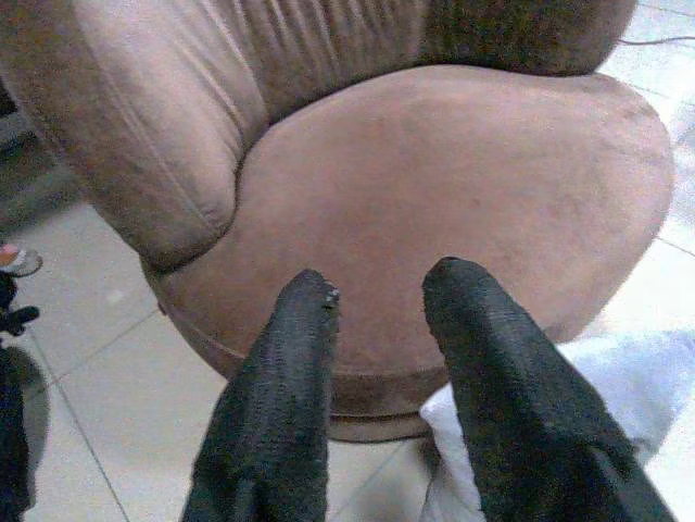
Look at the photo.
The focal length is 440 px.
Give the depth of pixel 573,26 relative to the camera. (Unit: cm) 71.6 cm
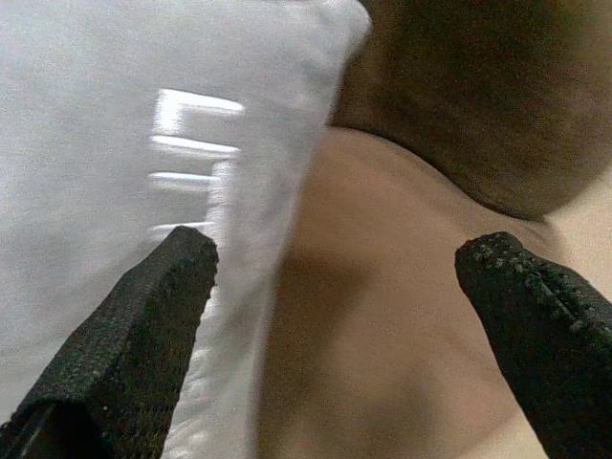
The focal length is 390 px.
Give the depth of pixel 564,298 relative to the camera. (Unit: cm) 6.8 cm
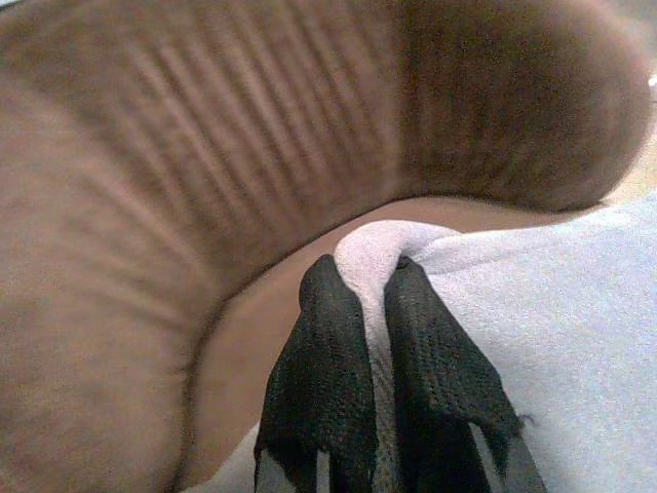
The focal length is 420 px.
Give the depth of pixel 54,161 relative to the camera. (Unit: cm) 40.4 cm
